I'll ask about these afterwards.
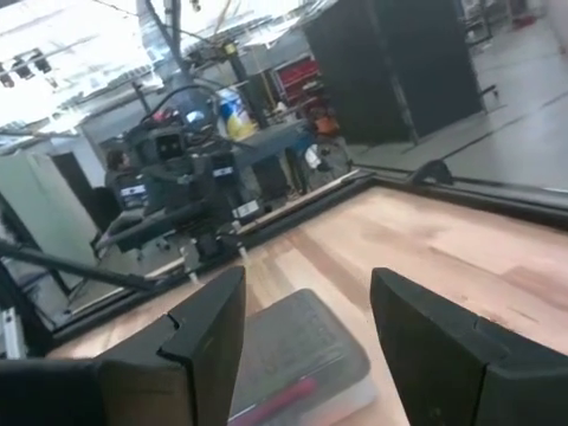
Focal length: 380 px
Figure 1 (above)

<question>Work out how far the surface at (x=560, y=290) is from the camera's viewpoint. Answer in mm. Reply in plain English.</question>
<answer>It's 340 mm away.</answer>
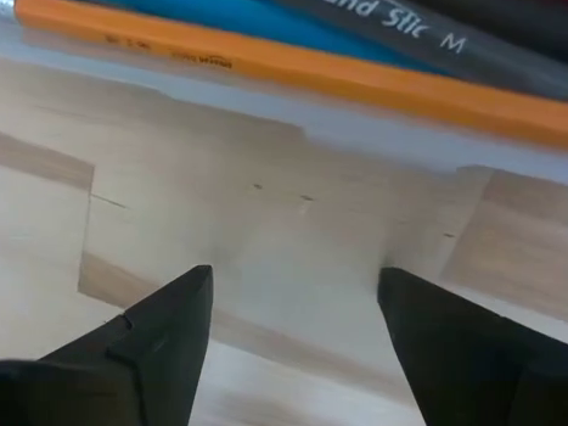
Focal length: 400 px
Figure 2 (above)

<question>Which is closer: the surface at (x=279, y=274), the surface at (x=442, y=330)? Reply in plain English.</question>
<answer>That's the surface at (x=442, y=330).</answer>
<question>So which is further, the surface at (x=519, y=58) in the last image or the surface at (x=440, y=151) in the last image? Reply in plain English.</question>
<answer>The surface at (x=440, y=151) in the last image is the farther one.</answer>
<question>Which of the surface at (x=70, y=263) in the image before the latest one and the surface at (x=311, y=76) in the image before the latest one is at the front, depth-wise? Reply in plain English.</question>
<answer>The surface at (x=70, y=263) in the image before the latest one, I think.</answer>
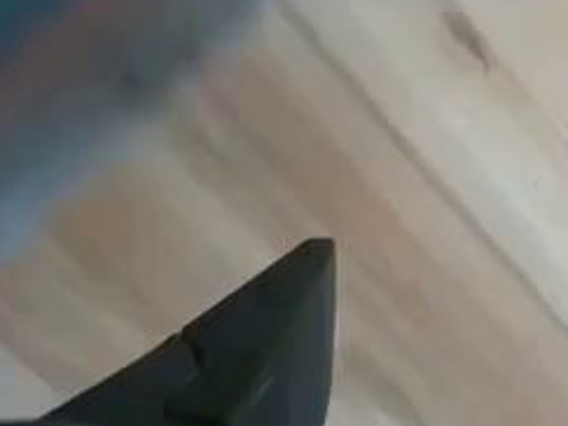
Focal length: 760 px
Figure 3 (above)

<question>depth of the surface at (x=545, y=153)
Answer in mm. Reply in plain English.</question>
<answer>Roughly 160 mm.</answer>
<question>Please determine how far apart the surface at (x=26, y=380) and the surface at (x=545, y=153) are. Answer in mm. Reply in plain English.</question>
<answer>About 111 mm.</answer>
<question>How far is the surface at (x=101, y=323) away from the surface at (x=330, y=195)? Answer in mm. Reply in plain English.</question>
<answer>~48 mm</answer>
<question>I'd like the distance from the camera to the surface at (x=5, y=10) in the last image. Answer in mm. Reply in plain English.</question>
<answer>Estimated at 131 mm.</answer>
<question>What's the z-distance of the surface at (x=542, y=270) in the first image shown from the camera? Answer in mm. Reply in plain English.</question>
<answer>The camera is 372 mm from the surface at (x=542, y=270) in the first image shown.</answer>
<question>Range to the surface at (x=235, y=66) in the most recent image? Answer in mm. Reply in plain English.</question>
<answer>The depth is 141 mm.</answer>
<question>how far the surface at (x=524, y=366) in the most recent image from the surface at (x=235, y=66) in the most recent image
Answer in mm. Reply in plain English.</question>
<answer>About 93 mm apart.</answer>
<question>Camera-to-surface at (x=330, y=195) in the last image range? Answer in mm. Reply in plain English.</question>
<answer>Its depth is about 150 mm.</answer>
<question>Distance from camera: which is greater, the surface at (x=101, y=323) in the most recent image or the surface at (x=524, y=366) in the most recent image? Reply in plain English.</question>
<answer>That's the surface at (x=524, y=366) in the most recent image.</answer>
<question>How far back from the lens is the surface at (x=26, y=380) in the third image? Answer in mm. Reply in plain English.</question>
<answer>It's roughly 145 mm from the lens.</answer>
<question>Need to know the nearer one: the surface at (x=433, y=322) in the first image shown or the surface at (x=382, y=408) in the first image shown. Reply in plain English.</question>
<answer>The closer one is the surface at (x=433, y=322) in the first image shown.</answer>
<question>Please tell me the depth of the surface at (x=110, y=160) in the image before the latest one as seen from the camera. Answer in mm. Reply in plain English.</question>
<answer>The surface at (x=110, y=160) in the image before the latest one sits about 103 mm away.</answer>
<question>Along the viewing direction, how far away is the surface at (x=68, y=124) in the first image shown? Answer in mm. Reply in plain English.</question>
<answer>About 4358 mm from the camera.</answer>
